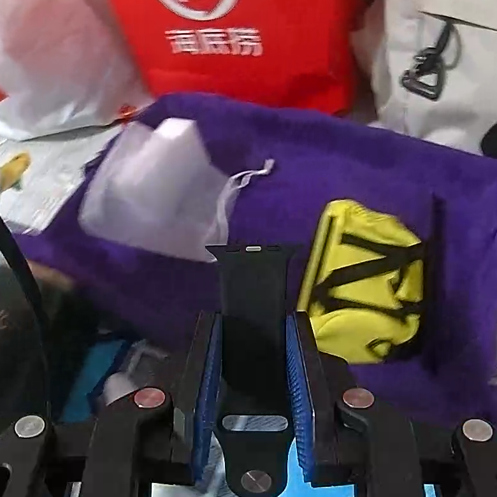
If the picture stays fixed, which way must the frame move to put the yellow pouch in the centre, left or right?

Right.

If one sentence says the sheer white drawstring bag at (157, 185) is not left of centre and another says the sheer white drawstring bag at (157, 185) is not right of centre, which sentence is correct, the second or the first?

The second.

